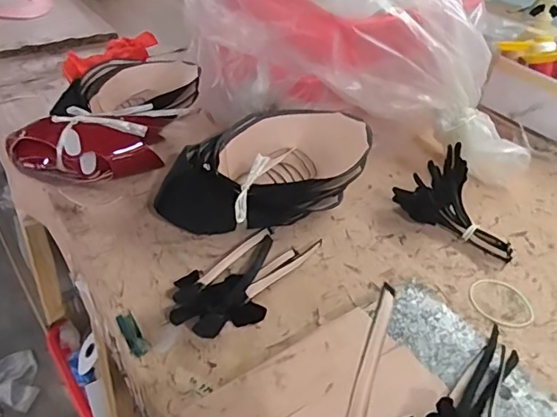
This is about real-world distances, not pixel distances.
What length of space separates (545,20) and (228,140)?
709 mm

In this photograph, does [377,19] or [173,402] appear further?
[377,19]

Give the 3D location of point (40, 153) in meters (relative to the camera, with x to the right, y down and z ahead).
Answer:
(-0.303, -0.070, 0.625)

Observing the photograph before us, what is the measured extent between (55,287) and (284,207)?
0.636 m

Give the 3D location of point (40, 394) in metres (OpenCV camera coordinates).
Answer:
(-0.570, 0.445, 1.218)

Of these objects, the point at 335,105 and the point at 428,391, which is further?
the point at 335,105

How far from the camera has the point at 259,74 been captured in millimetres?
768

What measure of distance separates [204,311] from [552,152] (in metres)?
0.643

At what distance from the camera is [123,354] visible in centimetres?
51.5

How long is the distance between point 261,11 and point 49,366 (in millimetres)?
1104

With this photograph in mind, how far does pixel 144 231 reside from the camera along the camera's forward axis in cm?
64.0

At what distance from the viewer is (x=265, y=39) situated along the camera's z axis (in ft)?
2.459

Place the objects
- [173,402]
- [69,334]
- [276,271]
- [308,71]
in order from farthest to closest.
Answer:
[69,334] > [308,71] > [276,271] > [173,402]

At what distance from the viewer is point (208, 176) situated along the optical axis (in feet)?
2.081

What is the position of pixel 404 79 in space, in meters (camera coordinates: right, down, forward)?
(0.186, -0.191, 0.733)

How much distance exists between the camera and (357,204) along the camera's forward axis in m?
0.717

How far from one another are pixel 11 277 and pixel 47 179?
959 mm

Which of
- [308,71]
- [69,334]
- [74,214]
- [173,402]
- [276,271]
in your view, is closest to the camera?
[173,402]

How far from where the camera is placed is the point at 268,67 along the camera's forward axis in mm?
761

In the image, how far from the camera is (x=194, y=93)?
76.7 centimetres

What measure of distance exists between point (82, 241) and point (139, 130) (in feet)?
0.572

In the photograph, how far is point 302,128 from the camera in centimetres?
72.1
